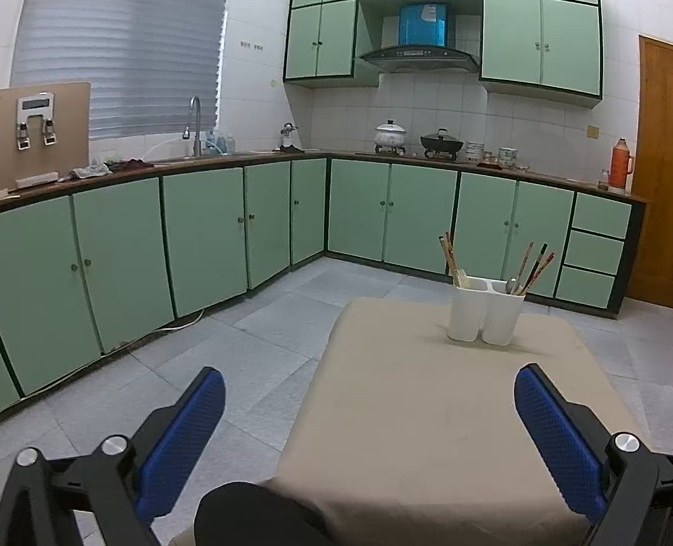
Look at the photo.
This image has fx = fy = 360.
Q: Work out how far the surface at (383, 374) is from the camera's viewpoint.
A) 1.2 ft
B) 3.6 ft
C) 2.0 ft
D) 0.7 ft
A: C)
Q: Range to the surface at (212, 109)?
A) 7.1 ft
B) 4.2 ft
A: A)
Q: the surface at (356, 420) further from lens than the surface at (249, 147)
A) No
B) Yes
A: A)
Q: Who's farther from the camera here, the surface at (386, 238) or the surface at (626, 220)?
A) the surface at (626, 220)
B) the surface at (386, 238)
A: B)
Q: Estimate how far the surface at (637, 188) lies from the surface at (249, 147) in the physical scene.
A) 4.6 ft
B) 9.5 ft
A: B)
